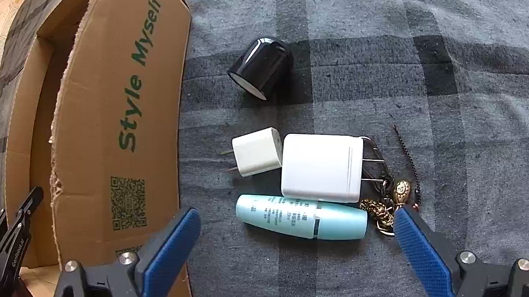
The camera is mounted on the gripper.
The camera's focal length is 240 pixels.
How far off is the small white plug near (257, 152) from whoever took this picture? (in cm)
15.1 cm

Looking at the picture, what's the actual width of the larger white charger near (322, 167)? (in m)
0.049 m

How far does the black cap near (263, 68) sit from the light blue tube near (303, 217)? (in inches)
4.0 in

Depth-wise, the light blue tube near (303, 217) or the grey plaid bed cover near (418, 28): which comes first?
The light blue tube

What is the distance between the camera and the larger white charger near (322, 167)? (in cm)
14.3 cm

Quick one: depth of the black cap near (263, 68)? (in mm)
153 mm

